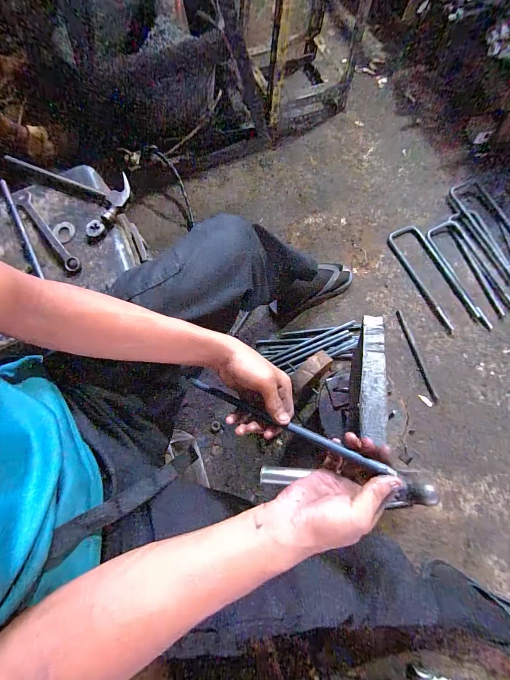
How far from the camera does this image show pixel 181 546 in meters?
0.298

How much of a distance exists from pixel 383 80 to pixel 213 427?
1.442 metres

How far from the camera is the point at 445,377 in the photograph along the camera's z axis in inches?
34.36

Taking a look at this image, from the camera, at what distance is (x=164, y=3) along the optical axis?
3.641 ft

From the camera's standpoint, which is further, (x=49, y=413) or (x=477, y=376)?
(x=477, y=376)

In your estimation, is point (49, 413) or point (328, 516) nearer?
point (328, 516)

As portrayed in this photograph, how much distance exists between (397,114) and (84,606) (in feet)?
5.271

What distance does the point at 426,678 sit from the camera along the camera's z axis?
2.133 feet

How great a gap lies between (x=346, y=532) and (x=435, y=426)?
0.699 m

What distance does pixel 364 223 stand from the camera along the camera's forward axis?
1040 mm

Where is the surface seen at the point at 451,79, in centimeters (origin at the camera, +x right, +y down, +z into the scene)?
(70.9, -93.6, 111.2)

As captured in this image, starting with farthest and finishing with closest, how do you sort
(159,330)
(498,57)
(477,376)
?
(498,57) > (477,376) > (159,330)

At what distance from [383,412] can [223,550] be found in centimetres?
33.3

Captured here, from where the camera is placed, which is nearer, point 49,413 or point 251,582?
point 251,582

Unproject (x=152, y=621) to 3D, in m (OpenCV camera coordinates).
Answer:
(-0.086, 0.237, 0.254)

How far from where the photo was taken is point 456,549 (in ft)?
2.440

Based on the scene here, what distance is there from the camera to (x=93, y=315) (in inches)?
13.96

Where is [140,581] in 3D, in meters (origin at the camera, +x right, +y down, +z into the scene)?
(-0.103, 0.217, 0.273)

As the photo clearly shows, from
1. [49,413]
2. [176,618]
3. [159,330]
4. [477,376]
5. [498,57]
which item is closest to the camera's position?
[176,618]

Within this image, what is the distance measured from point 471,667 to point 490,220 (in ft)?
4.059

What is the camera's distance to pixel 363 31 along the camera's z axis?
3.932ft

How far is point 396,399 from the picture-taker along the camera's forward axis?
2.196ft

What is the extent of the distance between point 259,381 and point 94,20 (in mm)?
1696
